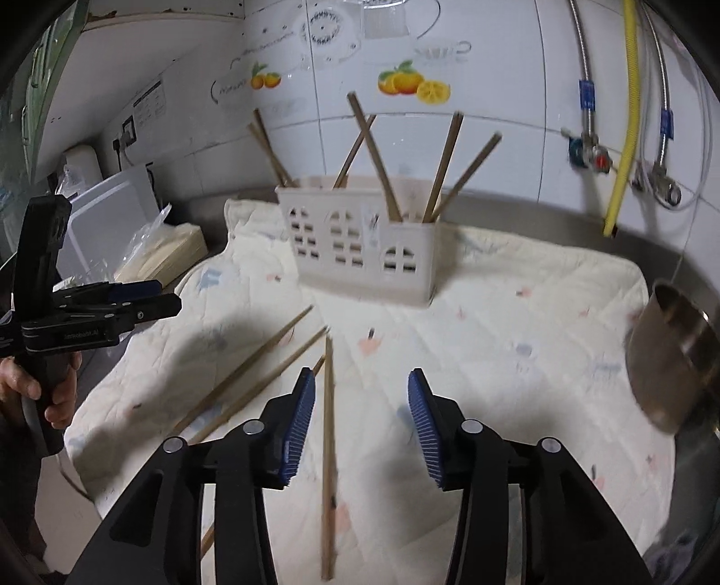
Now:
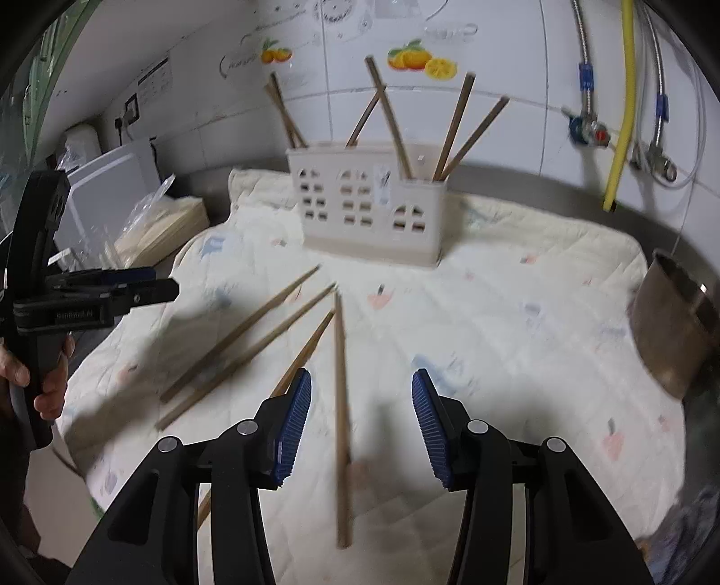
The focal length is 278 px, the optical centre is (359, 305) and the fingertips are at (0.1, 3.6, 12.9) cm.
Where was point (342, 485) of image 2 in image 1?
[327, 527]
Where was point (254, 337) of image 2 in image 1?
[249, 382]
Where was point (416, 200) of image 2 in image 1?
[406, 242]
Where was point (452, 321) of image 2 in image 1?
[441, 367]
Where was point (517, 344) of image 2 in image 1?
[505, 390]
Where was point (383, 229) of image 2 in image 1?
[374, 269]
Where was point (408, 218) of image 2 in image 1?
[399, 259]
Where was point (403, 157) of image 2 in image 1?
[391, 199]
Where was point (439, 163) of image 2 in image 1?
[429, 204]
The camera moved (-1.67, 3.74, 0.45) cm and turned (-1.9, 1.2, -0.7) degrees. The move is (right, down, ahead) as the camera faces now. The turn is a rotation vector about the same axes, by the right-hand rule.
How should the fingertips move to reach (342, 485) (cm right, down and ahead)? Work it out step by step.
Match in image 1: (327, 527)
Lens distortion: too large to triangulate
Depth ≈ 15.0 cm
Right of the camera ≈ -1.1 cm
Down from the camera ≈ 11.5 cm
From the fingertips = (right, down, depth) - fingertips = (-1.1, 11.5, 15.0) - (0.1, 3.6, 12.9) = (-1.2, 7.9, 2.1) cm
Between the fingers? no
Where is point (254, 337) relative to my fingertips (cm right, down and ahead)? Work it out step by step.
Match in image 1: (249, 382)
Lens distortion: too large to triangulate
Depth ≈ 25.8 cm
Right of the camera ≈ -10.4 cm
Down from the camera ≈ 3.2 cm
From the fingertips = (right, down, depth) - fingertips = (-10.4, 3.2, 25.8) - (0.1, 3.6, 12.9) = (-10.5, -0.4, 12.9) cm
Between the fingers? no
